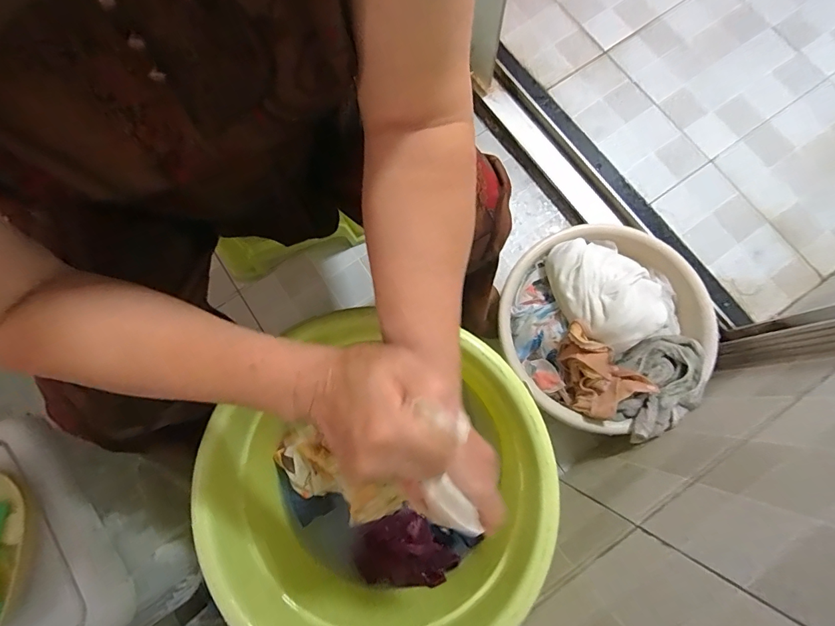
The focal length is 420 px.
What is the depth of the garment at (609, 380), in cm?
61.4
